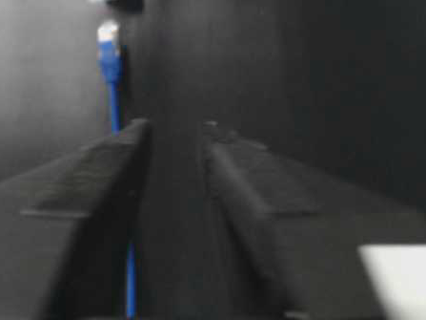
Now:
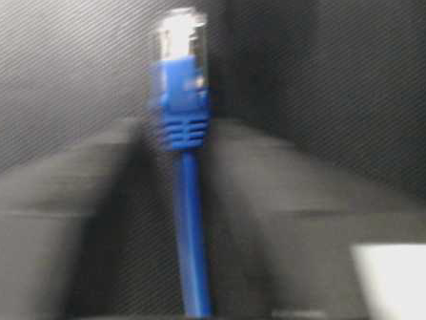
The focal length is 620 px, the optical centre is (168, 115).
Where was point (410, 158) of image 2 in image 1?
[211, 86]
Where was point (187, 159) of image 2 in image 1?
[110, 85]
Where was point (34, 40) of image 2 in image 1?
[39, 39]
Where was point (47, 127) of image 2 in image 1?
[45, 77]
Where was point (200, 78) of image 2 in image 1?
[115, 50]
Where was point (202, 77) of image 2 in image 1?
[116, 49]
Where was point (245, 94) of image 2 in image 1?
[138, 61]
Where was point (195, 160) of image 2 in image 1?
[114, 87]
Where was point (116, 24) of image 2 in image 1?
[78, 31]
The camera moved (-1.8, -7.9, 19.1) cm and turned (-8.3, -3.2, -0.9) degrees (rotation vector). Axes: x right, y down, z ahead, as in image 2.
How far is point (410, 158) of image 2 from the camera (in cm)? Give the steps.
Same point in image 1: (211, 86)
Lens distortion: small
With the camera's turn undone = (211, 86) rotated by (8.3, 3.2, 0.9) degrees = (248, -5)
Disparity in y = -5 - 158 = -163 px
Pixels from centre = -5 - 115 = -120 px
Depth = (focal length * move down - pixels from centre * move ahead) / disparity = (620 * (-7.9) - (-120) * 19.1) / (-163) = (-4898 - (-2292)) / (-163) = -2606 / (-163) = 16.0 cm
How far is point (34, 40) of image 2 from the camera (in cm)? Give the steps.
Same point in image 1: (39, 39)
Lens distortion: small
With the camera's turn undone = (39, 39) rotated by (8.3, 3.2, 0.9) degrees = (74, -55)
Disparity in y = -55 - 40 = -95 px
Pixels from centre = -55 - 115 = -170 px
Depth = (focal length * move down - pixels from centre * move ahead) / disparity = (620 * (-7.9) - (-170) * 19.1) / (-95) = (-4898 - (-3247)) / (-95) = -1651 / (-95) = 17.4 cm
